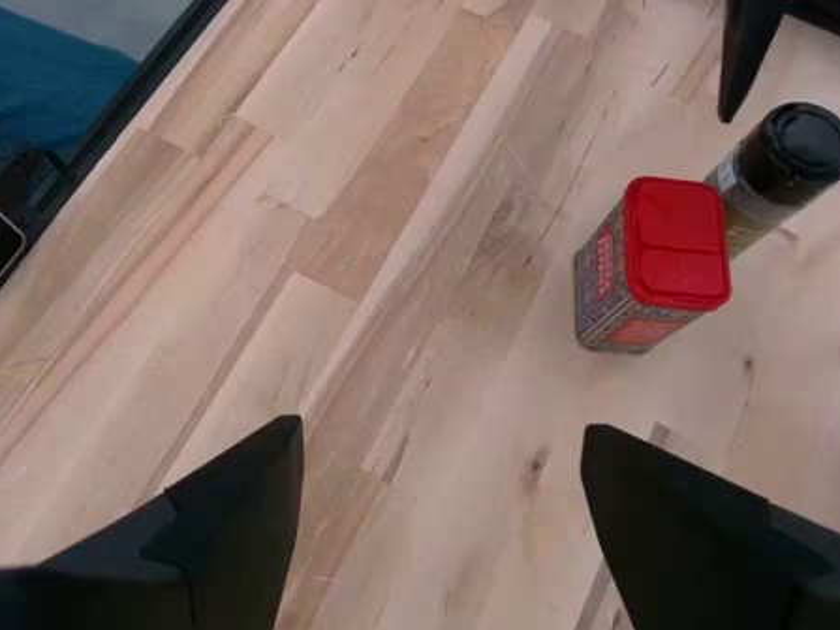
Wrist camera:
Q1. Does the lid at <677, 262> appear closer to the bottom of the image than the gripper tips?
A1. no

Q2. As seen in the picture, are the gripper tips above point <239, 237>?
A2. no

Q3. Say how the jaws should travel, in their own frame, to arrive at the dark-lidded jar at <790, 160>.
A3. right: 6.7 inches, up: 1.4 inches, forward: 7.5 inches

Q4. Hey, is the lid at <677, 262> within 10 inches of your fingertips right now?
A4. yes

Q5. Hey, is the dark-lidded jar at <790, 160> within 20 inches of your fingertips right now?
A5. yes

